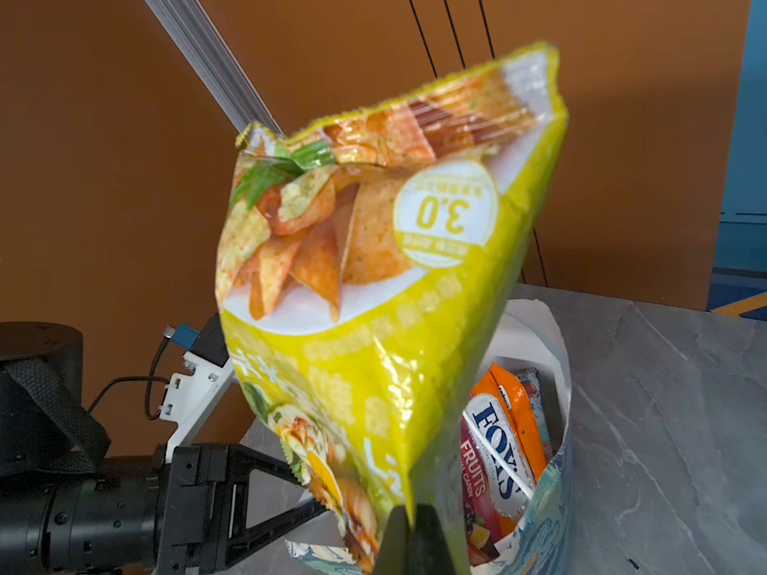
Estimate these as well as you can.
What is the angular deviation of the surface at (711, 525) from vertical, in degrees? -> 90 degrees
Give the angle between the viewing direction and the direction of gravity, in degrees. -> 51 degrees
